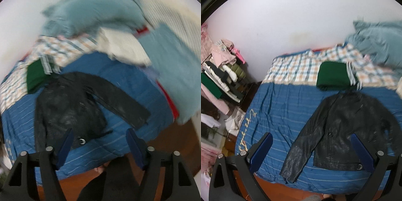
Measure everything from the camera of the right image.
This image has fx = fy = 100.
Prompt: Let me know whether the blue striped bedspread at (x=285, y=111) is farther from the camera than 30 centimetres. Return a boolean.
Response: True

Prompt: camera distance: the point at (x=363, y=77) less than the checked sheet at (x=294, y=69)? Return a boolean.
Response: True

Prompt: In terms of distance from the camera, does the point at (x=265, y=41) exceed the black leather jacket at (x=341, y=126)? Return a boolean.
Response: True

